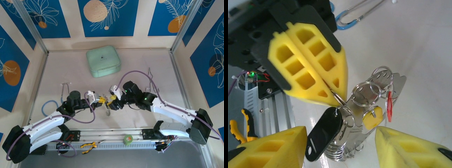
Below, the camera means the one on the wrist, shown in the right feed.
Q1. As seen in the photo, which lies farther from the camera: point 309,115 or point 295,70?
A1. point 309,115

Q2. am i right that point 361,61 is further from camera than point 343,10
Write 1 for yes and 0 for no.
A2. 0

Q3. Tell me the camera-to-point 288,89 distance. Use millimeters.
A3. 91

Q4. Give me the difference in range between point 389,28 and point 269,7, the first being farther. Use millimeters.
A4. 249

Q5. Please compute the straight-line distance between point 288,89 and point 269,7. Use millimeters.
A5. 61

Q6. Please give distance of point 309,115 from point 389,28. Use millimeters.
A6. 286

